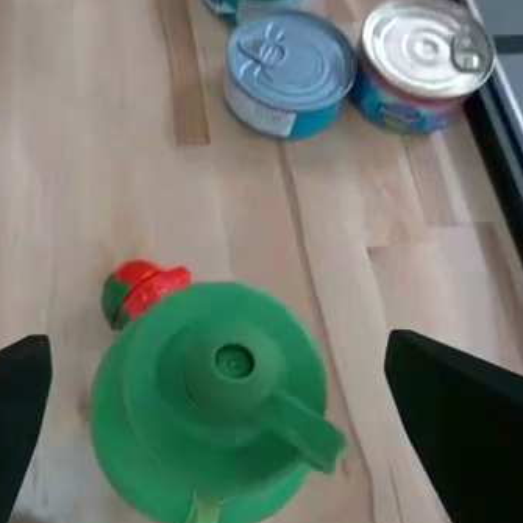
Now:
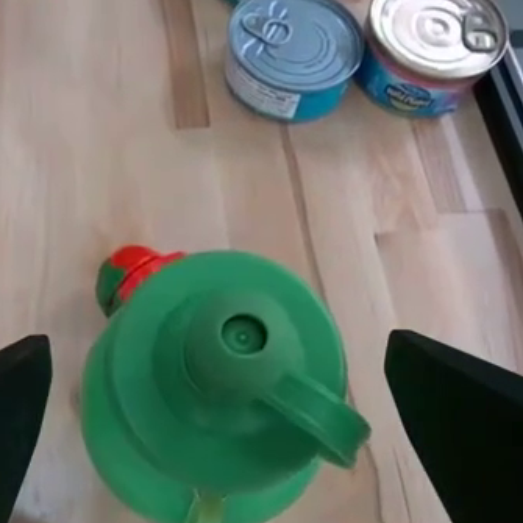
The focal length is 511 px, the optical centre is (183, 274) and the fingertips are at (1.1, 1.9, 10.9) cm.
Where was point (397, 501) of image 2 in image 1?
[389, 503]
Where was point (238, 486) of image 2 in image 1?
[233, 491]
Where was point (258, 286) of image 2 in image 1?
[247, 317]
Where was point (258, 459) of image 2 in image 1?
[250, 467]
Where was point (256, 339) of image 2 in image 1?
[244, 365]
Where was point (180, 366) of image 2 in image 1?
[180, 388]
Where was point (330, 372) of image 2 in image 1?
[311, 391]
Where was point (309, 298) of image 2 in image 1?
[294, 325]
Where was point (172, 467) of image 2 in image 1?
[175, 475]
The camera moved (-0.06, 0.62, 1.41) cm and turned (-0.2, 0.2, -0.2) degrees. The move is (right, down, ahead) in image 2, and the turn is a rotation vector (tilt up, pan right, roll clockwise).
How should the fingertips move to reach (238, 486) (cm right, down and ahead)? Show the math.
Same point in image 1: (233, 491)
Lens distortion: small
Without the rotation = (233, 491) rotated by (0.2, -0.2, 0.2) degrees = (230, 489)
Parallax in x = 230 - 238 = -8 px, too small to triangulate
Estimated depth ≈ 9.1 cm
Right of the camera = (x - centre x) × depth / focal length = (238 - 183) × 9.1 / 511 = 1.0 cm
Down from the camera = (y - centre y) × depth / focal length = (486 - 274) × 9.1 / 511 = 3.8 cm
From the fingertips = (right, down, depth) - fingertips = (1.0, 3.8, 9.1) - (1.1, 1.9, 10.9) = (-0.1, 1.9, -1.8) cm
Would closing now pinch that exact spot? maybe
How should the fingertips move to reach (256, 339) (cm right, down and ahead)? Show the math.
Same point in image 1: (244, 365)
Lens distortion: small
Without the rotation = (244, 365) rotated by (0.2, -0.2, 0.2) degrees = (242, 363)
Parallax in y = 363 - 339 = 24 px
Pixels from centre = 363 - 274 = 89 px
Depth = (focal length × move down - pixels from centre × move ahead) / parallax = (511 × 0.62 - 89 × 1.41) / 24 = (316.82 - 125.49) / 24 = 191.33 / 24 = 8.0 cm
Right of the camera = (x - centre x) × depth / focal length = (256 - 183) × 8.0 / 511 = 1.1 cm
Down from the camera = (y - centre y) × depth / focal length = (339 - 274) × 8.0 / 511 = 1.0 cm
From the fingertips = (right, down, depth) - fingertips = (1.1, 1.0, 8.0) - (1.1, 1.9, 10.9) = (0.0, -0.9, -2.9) cm
Would closing now pinch that exact spot? no
